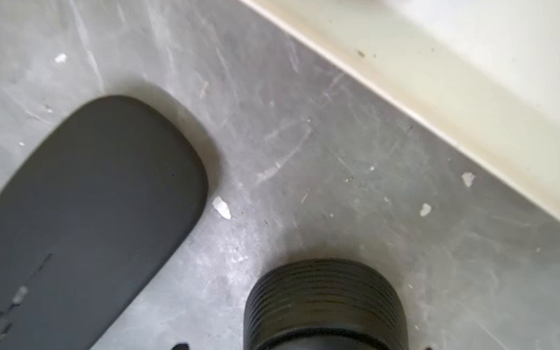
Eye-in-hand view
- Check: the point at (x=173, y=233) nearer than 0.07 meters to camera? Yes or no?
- No.
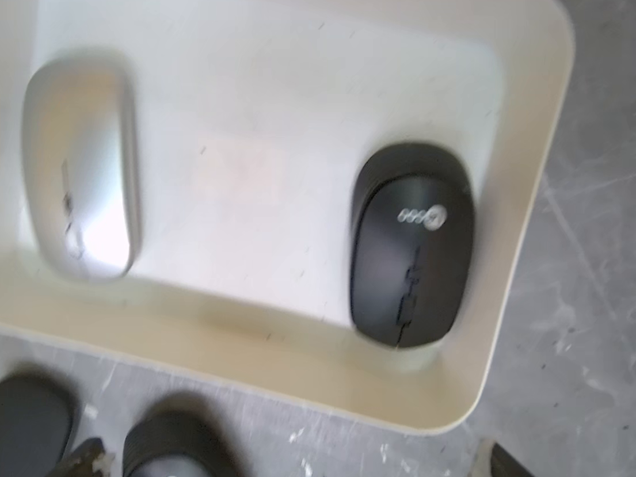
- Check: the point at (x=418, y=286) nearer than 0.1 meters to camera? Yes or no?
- No.
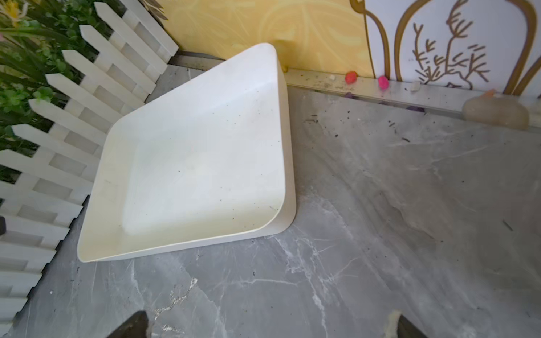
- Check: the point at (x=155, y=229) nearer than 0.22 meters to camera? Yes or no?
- No.
